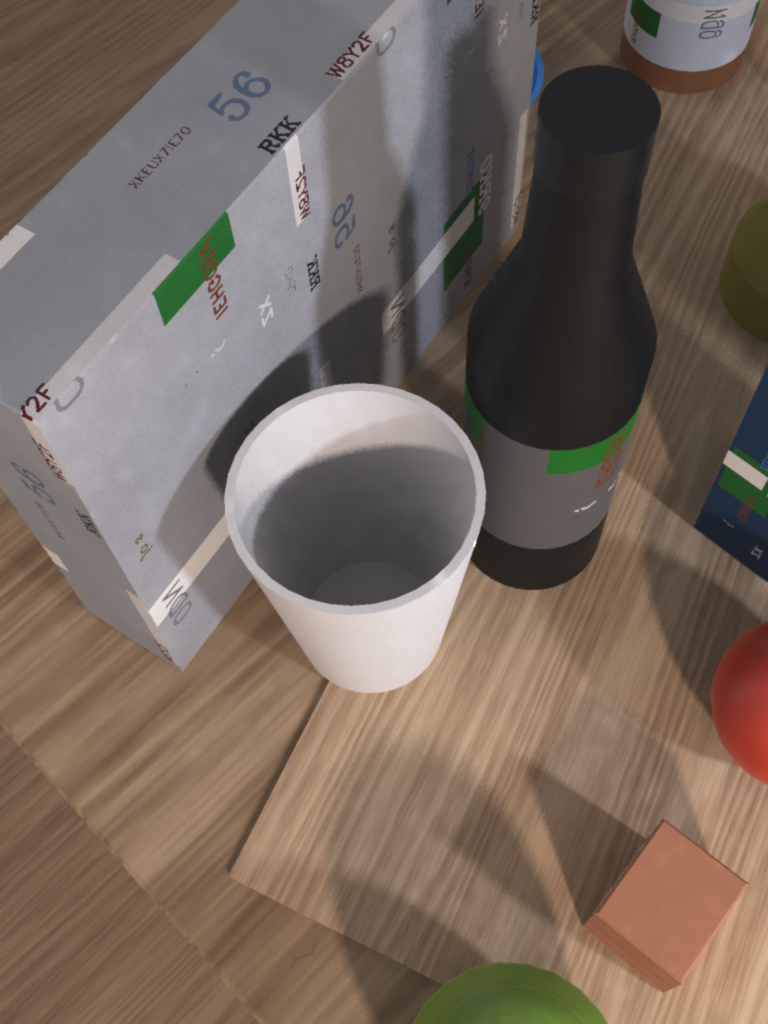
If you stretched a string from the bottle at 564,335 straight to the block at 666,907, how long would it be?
19.4 cm
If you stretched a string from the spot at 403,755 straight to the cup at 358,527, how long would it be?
9.1 cm
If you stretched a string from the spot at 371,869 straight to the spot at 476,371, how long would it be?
19.1 cm
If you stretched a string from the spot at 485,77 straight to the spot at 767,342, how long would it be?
18.1 cm
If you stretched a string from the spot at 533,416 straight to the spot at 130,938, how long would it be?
87.5 cm
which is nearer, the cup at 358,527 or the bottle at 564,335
The bottle
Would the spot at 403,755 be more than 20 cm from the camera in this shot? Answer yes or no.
Yes
